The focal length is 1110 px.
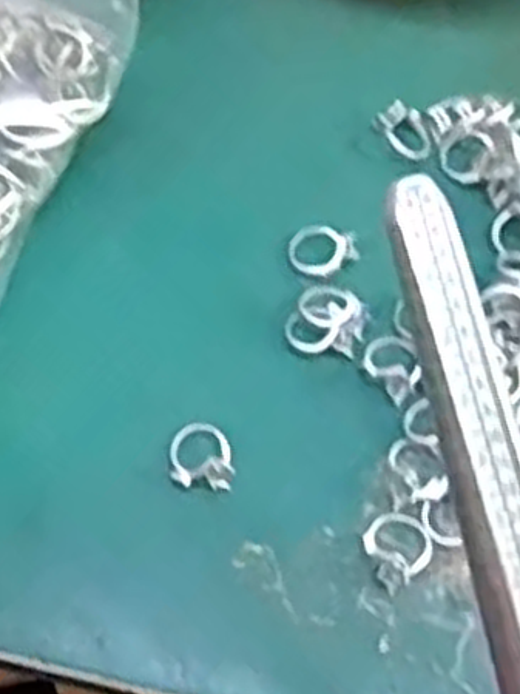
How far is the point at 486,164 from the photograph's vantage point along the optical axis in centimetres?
38.4

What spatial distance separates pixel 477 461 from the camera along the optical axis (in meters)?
0.210

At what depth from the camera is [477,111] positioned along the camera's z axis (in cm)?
39.0

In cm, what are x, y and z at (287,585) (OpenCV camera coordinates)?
(0.7, 6.8, 31.9)

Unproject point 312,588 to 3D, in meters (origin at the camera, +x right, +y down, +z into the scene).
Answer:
(0.014, 0.068, 0.320)

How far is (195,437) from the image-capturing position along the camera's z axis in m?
0.333

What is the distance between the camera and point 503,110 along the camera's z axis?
0.392 m

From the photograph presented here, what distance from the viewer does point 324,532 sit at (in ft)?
1.067

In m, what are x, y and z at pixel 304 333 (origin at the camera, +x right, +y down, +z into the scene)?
(0.014, -0.004, 0.353)

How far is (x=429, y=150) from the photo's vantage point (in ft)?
1.280

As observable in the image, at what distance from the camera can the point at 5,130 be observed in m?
0.334

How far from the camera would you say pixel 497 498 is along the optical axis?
21.2cm
